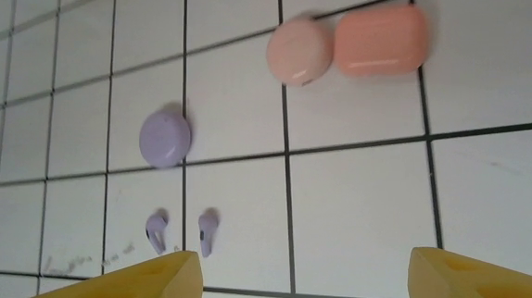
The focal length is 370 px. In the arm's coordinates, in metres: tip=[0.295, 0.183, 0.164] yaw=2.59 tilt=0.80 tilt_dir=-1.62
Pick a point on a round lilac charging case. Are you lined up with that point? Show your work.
Round lilac charging case: at (165, 138)
Spot straight below the gripper: (414, 234)
Error right in the picture ≈ -0.189 m
Error up in the picture ≈ 0.078 m
Picture right, in the arm's axes = (cos(yaw), sin(yaw)) = (cos(2.59), sin(2.59)) = (-0.852, 0.524)
Picture up, in the arm's axes = (-sin(yaw), cos(yaw)) = (-0.524, -0.852)
Move = error right · picture right + error up · picture up = -0.189 · (-0.852, 0.524) + 0.078 · (-0.524, -0.852) = (0.120, -0.165) m
New position = tip + move = (0.295, 0.183) + (0.120, -0.165) = (0.415, 0.018) m
Length of the move = √(0.120² + (-0.165)²) = 0.204 m
Lined up (within 0.02 m)? 0.204 ≥ 0.02, so no
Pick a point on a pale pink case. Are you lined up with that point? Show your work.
Pale pink case: at (299, 51)
Spot straight below the gripper: (414, 234)
Error right in the picture ≈ -0.063 m
Error up in the picture ≈ 0.125 m
Picture right, in the arm's axes = (cos(yaw), sin(yaw)) = (cos(2.59), sin(2.59)) = (-0.852, 0.524)
Picture up, in the arm's axes = (-sin(yaw), cos(yaw)) = (-0.524, -0.852)
Move = error right · picture right + error up · picture up = -0.063 · (-0.852, 0.524) + 0.125 · (-0.524, -0.852) = (-0.012, -0.140) m
New position = tip + move = (0.295, 0.183) + (-0.012, -0.140) = (0.283, 0.043) m
Length of the move = √((-0.012)² + (-0.140)²) = 0.141 m
Lined up (within 0.02 m)? 0.141 ≥ 0.02, so no
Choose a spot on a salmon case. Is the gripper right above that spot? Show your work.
Salmon case: at (381, 40)
Spot straight below the gripper: (414, 234)
Error right in the picture ≈ -0.005 m
Error up in the picture ≈ 0.119 m
Picture right, in the arm's axes = (cos(yaw), sin(yaw)) = (cos(2.59), sin(2.59)) = (-0.852, 0.524)
Picture up, in the arm's axes = (-sin(yaw), cos(yaw)) = (-0.524, -0.852)
Move = error right · picture right + error up · picture up = -0.005 · (-0.852, 0.524) + 0.119 · (-0.524, -0.852) = (-0.058, -0.104) m
New position = tip + move = (0.295, 0.183) + (-0.058, -0.104) = (0.237, 0.079) m
Length of the move = √((-0.058)² + (-0.104)²) = 0.119 m
Lined up (within 0.02 m)? 0.119 ≥ 0.02, so no
